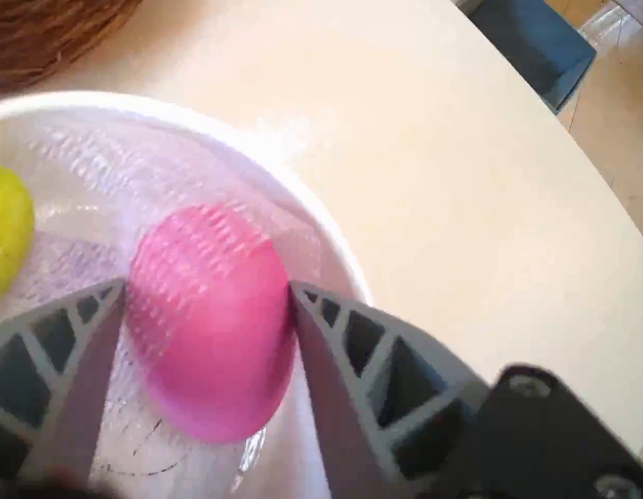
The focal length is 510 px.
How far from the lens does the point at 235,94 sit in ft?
0.69

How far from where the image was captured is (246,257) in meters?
0.12

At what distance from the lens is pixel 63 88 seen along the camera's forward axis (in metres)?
0.17

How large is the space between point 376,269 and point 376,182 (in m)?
0.04

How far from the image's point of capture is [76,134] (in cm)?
12.5

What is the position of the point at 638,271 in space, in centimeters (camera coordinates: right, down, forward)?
(16.7, 1.4, 27.8)

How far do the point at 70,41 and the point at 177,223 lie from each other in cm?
9.4

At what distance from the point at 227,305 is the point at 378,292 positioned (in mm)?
98

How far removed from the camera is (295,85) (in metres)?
0.23

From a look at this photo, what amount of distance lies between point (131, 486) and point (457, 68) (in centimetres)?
25.2

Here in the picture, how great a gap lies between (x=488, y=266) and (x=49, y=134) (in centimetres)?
18.6

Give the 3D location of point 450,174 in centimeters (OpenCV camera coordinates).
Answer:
(6.1, -3.4, 24.4)

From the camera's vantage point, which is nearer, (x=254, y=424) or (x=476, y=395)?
(x=476, y=395)

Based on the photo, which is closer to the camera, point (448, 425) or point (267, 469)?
point (448, 425)

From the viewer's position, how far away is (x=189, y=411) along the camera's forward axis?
0.12 m

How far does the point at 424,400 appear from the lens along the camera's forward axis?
93 mm

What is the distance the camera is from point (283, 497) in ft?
0.45

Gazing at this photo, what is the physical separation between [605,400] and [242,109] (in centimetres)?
20.2

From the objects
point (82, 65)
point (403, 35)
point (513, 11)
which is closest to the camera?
point (82, 65)

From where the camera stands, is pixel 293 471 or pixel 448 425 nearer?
pixel 448 425

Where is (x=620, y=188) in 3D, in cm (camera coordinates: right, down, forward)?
(101.0, -18.3, 175.7)

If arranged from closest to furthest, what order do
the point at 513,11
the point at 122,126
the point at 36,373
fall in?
the point at 36,373 < the point at 122,126 < the point at 513,11

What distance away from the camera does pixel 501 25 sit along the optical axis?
138.1 centimetres
